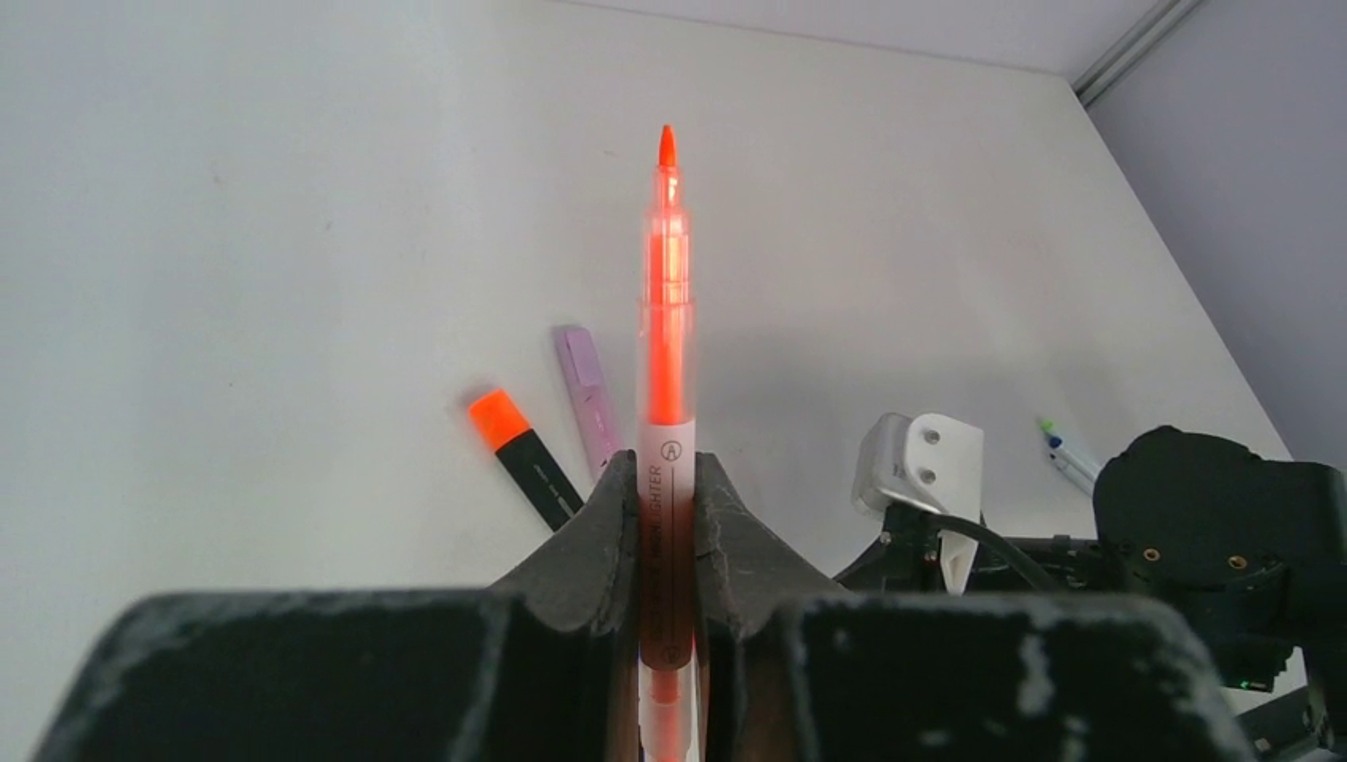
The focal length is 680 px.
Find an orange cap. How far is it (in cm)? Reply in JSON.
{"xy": [497, 419], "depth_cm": 41.2}
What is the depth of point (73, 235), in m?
0.392
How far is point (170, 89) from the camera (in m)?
0.452
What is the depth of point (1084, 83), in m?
0.897
